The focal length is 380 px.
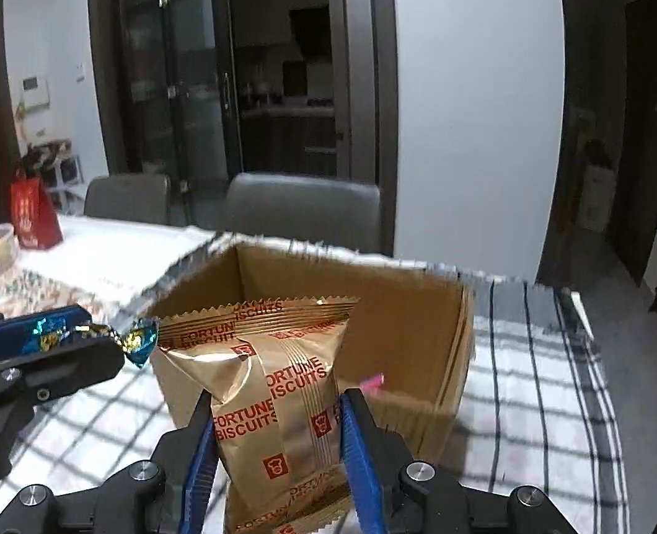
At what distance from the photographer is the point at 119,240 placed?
0.811 m

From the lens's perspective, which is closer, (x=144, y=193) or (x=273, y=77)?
(x=144, y=193)

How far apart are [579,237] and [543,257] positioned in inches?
76.42

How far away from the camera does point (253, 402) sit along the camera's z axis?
9.5 centimetres

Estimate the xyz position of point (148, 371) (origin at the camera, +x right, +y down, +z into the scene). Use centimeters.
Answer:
(-22.1, 12.8, 42.1)

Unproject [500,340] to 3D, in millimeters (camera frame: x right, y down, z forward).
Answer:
(238, 96, 480)

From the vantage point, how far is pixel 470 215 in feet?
4.472

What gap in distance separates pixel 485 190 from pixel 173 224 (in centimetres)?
105.4

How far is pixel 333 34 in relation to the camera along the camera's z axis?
145.4cm

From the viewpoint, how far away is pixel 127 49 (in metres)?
1.612

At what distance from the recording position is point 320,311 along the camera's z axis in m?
0.128

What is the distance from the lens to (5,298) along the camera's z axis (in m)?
0.575

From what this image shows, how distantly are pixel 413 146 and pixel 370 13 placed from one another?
554 millimetres

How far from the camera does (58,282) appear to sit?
2.081ft

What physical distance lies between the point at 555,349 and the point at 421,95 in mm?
1048

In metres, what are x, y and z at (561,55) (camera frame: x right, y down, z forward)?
(0.809, -0.721, 0.972)

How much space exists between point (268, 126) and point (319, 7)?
1.319 m

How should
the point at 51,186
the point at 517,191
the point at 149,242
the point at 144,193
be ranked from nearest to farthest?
the point at 149,242 < the point at 144,193 < the point at 517,191 < the point at 51,186

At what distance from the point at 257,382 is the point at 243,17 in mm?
4194

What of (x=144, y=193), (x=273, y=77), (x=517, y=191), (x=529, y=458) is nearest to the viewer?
(x=529, y=458)

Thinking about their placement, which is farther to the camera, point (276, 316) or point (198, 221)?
point (198, 221)

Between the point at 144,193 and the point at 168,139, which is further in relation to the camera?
the point at 168,139

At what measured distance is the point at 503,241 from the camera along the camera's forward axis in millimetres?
1358
